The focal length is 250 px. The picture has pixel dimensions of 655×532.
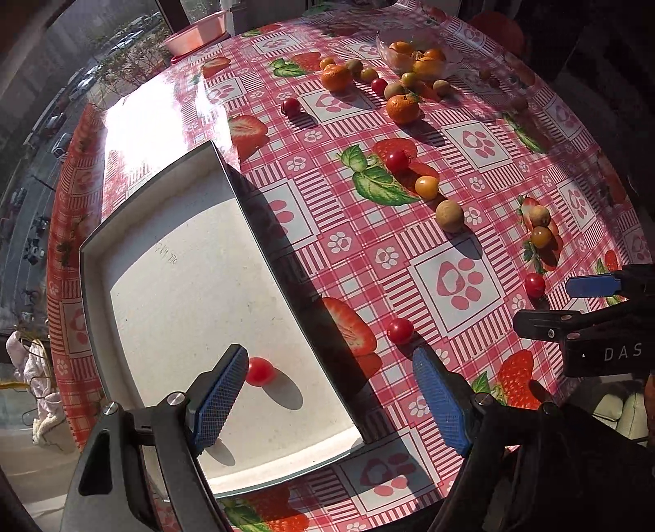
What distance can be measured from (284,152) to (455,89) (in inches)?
10.49

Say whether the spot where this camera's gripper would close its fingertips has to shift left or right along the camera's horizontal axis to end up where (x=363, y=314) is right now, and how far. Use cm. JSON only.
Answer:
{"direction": "right", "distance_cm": 2.6}

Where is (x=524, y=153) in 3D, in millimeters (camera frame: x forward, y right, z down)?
(224, 250, -162)

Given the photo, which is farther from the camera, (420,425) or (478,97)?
(478,97)

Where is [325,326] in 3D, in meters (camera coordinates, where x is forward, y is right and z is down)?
(0.193, -0.004, 0.036)

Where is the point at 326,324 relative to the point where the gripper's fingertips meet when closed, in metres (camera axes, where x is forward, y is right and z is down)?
(0.063, -0.003, 0.000)

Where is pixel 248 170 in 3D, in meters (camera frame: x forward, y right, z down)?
(0.228, -0.082, -0.110)

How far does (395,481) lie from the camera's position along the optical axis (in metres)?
0.16

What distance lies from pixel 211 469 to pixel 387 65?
0.54 metres

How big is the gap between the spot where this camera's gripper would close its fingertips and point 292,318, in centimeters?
6.9

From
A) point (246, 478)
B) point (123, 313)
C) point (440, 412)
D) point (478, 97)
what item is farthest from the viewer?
point (478, 97)

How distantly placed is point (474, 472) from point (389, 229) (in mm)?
190

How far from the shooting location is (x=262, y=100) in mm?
255

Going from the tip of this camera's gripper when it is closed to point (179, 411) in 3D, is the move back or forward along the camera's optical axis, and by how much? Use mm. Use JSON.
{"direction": "back", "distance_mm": 67}

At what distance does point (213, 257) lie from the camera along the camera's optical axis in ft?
0.67

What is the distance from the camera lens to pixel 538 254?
197 millimetres

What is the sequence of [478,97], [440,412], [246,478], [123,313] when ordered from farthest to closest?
[478,97] > [123,313] > [246,478] > [440,412]

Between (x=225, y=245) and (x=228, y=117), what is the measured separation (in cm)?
18.1

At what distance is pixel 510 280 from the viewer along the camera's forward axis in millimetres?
192

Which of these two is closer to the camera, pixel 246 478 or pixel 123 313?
pixel 246 478

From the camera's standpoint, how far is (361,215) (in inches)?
8.32

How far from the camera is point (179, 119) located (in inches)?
10.33

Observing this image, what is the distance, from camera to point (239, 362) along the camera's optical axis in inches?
3.91

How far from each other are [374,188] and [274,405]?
0.20m

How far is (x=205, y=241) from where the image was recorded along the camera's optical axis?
0.21 m

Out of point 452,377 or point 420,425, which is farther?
point 420,425

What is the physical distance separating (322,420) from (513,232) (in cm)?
24.8
